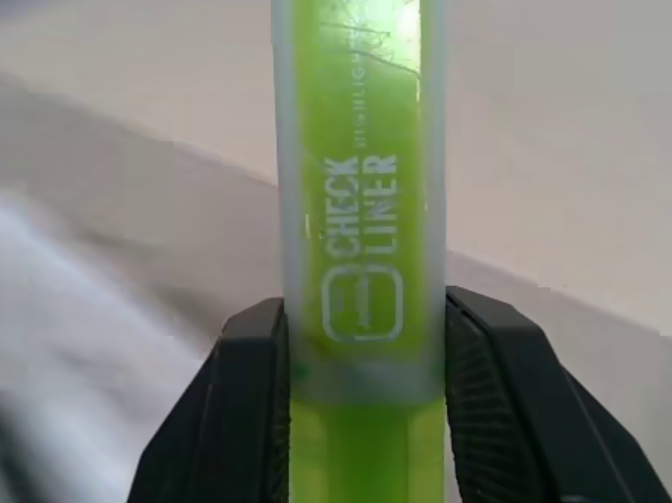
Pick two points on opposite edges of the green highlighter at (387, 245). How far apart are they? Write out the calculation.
Real size ~ 2.3 cm
Edges: (284, 246), (444, 245)
Size in the image = sqrt((444 - 284)**2 + (246 - 245)**2) = 160 px
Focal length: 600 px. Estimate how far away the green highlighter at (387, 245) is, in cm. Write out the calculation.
Distance = focal length * real size / size in the image = 600 * 2.3 / 160 = 8.6 cm
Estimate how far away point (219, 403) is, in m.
0.067
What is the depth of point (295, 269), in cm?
8.6
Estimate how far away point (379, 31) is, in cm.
8.2
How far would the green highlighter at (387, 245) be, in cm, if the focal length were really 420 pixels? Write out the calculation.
Distance = focal length * real size / size in the image = 420 * 2.3 / 160 = 6.0 cm
